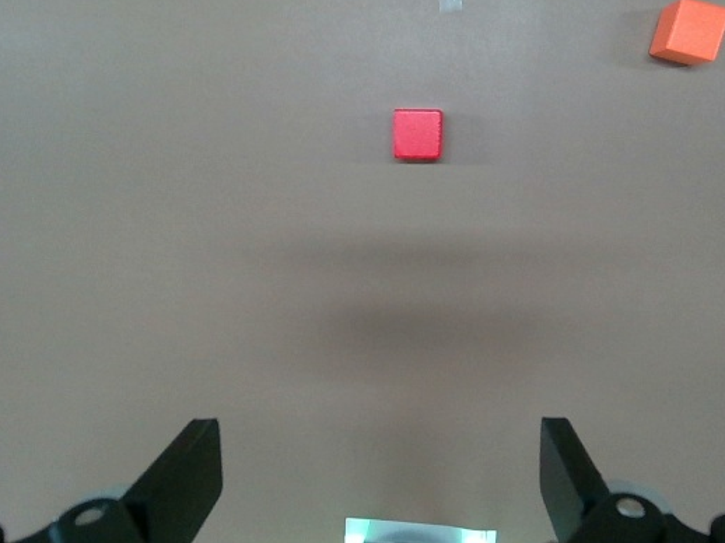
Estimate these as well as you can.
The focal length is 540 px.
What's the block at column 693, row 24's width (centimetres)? 6.2
